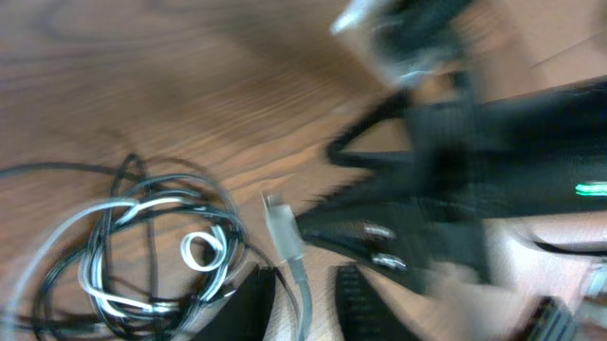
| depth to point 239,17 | 39.2 cm |
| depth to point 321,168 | 39.0 cm |
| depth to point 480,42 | 60.8 cm |
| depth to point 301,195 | 36.9 cm |
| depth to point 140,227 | 29.2 cm |
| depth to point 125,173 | 29.7 cm |
